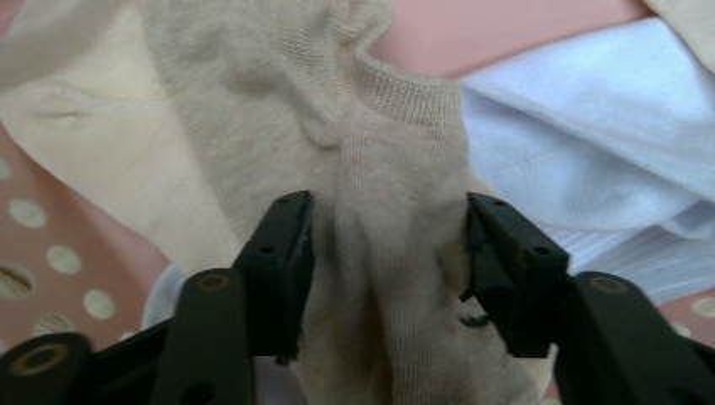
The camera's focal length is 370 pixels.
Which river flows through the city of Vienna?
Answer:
The Danube.
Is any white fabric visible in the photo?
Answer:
Yes, it is.
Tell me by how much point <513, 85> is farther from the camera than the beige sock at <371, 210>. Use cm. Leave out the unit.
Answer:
2.8
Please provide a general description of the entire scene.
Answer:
A black two-fingered gripper is positioned around a piece of beige knitted fabric with a ribbed edge. Cream and white fabric items lie around it on a pink surface, part of which has pale dots.
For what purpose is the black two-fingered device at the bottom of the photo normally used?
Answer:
Gripping and picking up objects.
